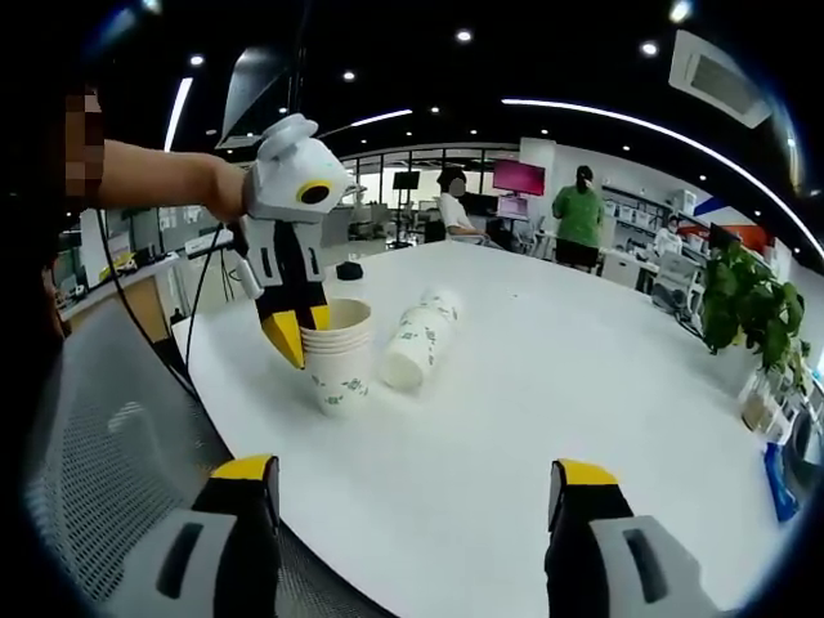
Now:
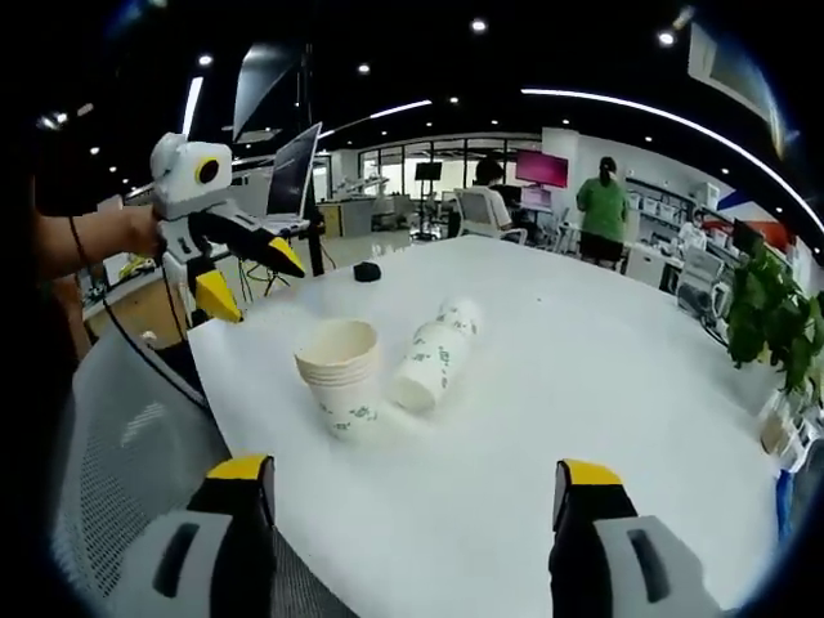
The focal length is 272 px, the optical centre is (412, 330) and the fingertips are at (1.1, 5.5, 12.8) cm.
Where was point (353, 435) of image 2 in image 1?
[344, 410]
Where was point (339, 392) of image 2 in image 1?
[333, 360]
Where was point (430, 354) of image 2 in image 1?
[417, 333]
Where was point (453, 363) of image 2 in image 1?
[439, 344]
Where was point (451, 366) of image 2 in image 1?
[437, 345]
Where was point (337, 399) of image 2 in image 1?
[331, 369]
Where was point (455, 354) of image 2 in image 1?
[439, 336]
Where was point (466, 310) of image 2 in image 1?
[448, 299]
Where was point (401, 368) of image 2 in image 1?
[390, 346]
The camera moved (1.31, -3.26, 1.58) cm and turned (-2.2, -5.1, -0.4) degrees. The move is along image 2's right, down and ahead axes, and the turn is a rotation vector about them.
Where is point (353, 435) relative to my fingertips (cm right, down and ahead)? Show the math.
Match in image 1: (344, 410)
Lens distortion: too large to triangulate
Estimated depth ≈ 25.4 cm
Right of the camera ≈ -6.0 cm
Down from the camera ≈ 10.5 cm
Offset = (right, down, depth) - fingertips = (-6.0, 10.5, 25.4) - (1.1, 5.5, 12.8) = (-7.1, 5.0, 12.6) cm
Between the fingers? no
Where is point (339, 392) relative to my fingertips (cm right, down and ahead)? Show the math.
Match in image 1: (333, 360)
Lens distortion: small
Without the rotation = (333, 360) rotated by (2.2, 5.1, 0.4) degrees = (359, 348)
Disparity in y = 348 - 392 = -44 px
Pixels from centre = 348 - 330 = 18 px
Depth = (focal length * move down - pixels from centre * move ahead) / disparity = (272 * (-3.26) - 18 * 1.58) / (-44) = (-886.72 - 28.44) / (-44) = -915.16 / (-44) = 20.8 cm
Right of the camera ≈ -5.9 cm
Down from the camera ≈ 4.9 cm
Offset = (right, down, depth) - fingertips = (-5.9, 4.9, 20.8) - (1.1, 5.5, 12.8) = (-7.0, -0.6, 8.0) cm
Between the fingers? no
